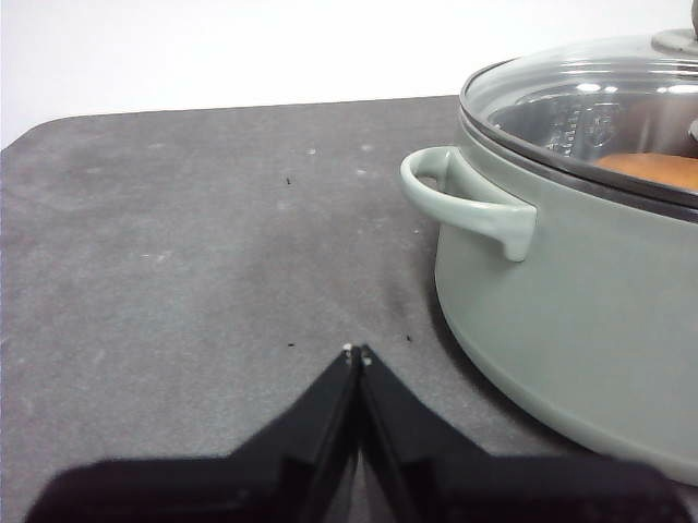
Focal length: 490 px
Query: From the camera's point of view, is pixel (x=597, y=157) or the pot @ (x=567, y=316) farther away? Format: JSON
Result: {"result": "pixel (x=597, y=157)"}
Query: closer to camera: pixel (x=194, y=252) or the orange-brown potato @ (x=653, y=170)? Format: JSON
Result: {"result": "orange-brown potato @ (x=653, y=170)"}
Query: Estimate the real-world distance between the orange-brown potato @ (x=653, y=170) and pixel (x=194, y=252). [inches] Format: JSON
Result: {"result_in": 12.5}
